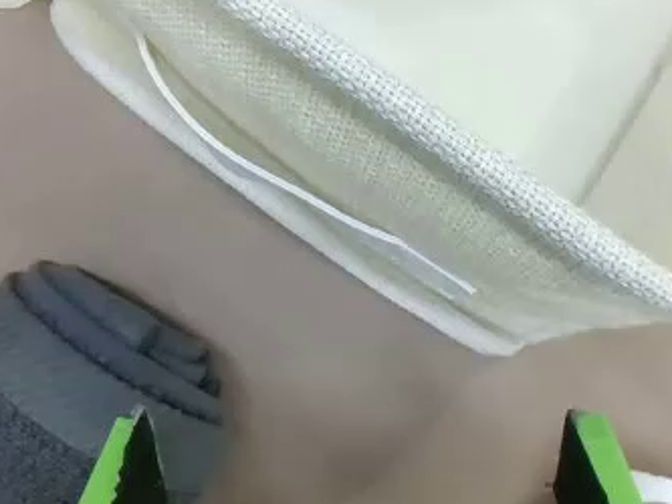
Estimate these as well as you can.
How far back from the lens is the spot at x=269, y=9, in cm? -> It's about 11.9 cm away.
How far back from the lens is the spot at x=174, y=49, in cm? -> It's about 16.4 cm away.
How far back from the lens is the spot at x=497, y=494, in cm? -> It's about 25.1 cm away.
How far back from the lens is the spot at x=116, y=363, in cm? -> It's about 17.9 cm away.
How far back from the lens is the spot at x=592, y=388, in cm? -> It's about 26.0 cm away.
